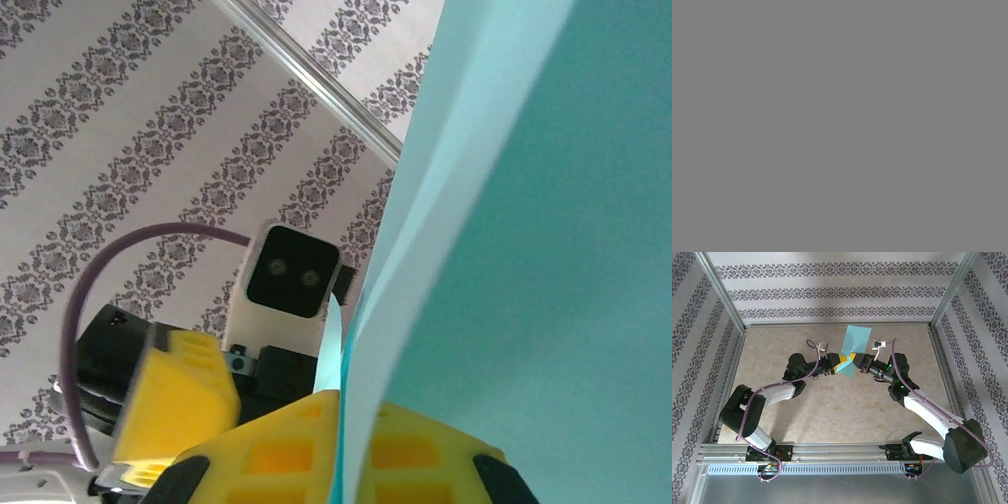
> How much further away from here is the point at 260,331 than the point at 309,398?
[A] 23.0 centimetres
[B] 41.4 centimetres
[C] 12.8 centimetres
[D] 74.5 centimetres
[C]
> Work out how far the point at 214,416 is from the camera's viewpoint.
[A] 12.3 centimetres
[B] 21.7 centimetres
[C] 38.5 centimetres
[A]
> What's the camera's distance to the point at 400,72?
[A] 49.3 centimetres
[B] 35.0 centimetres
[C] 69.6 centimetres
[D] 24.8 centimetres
[C]
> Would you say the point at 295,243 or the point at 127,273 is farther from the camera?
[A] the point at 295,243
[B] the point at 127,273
[B]
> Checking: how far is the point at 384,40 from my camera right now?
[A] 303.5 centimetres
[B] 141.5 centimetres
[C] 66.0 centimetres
[C]
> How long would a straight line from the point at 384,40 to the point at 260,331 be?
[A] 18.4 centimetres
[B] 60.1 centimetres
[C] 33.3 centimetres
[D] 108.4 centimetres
[B]
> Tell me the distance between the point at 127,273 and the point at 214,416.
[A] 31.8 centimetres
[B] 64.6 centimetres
[B]
